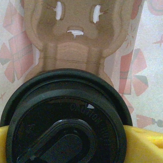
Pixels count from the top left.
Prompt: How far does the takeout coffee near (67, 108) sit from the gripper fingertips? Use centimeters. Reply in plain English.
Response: The takeout coffee near (67, 108) is located 2.7 cm from the end effector's fingertips.

